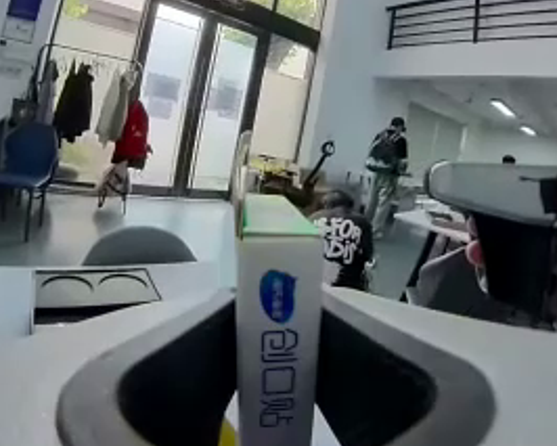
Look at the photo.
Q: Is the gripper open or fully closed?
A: Partly open, around a box
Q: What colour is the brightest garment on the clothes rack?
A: Red
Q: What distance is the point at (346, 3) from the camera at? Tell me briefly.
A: About 4088 mm from the camera.
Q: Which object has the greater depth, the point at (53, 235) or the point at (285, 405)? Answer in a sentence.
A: The point at (53, 235) is further.
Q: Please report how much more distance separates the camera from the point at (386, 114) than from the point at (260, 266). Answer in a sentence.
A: I'd say 5201 mm.
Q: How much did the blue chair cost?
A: The photo can't show what the chair cost.
